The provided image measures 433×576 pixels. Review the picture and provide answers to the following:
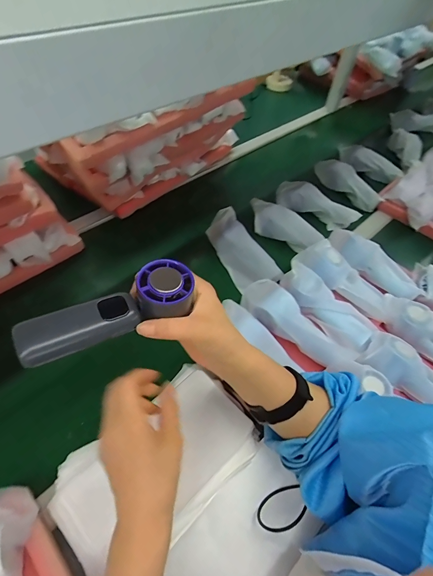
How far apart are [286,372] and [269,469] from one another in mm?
142

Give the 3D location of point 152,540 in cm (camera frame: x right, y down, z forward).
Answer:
(-5.3, 20.6, 24.5)

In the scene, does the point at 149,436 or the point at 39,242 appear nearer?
the point at 149,436

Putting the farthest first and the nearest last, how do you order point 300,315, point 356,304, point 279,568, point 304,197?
point 304,197, point 356,304, point 300,315, point 279,568

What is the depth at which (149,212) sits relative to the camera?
102.1cm

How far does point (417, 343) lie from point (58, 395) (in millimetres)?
708

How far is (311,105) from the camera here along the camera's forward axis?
1.222m

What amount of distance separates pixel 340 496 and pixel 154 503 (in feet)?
0.624

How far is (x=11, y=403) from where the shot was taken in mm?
604

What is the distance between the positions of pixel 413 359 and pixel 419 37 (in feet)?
4.042

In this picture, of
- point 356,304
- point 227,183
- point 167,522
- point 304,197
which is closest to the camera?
point 167,522

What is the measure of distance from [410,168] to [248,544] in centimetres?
93.1

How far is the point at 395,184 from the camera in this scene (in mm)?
758

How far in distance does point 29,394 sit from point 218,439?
0.446m

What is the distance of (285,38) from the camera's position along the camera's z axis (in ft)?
3.066

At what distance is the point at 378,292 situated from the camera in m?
0.547

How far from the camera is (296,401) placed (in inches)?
13.43

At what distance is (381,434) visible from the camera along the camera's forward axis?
26.1 cm

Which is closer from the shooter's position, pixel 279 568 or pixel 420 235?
pixel 279 568

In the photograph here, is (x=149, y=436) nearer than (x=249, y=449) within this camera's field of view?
Yes

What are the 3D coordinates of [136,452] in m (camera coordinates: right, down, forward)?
(-0.071, 0.145, 0.265)

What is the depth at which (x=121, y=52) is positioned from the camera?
2.812 ft

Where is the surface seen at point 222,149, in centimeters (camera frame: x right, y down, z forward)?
(1.6, -40.2, 87.0)
